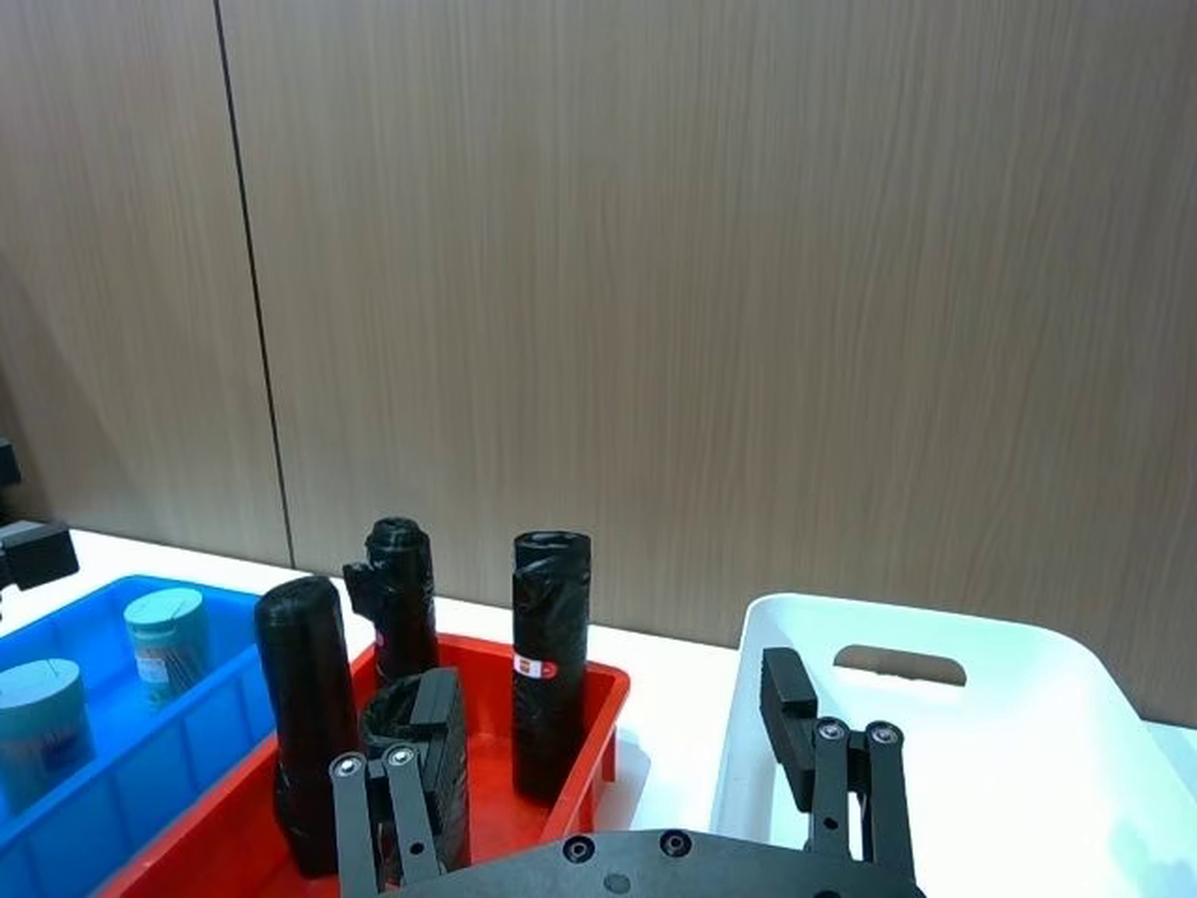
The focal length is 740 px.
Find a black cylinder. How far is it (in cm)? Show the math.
Position in the image: (550, 580)
Opposite edges: (551, 532), (551, 799)
Size in the image = 799 − 532 = 267 px
Actual size ≈ 16.3 cm
Depth = focal length × actual size / size in the image = 740 × 16.3 / 267 = 45.2 cm
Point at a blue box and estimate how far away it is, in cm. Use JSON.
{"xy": [159, 756], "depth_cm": 41.7}
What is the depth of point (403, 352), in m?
0.630
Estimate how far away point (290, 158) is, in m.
0.609
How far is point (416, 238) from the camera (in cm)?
59.6
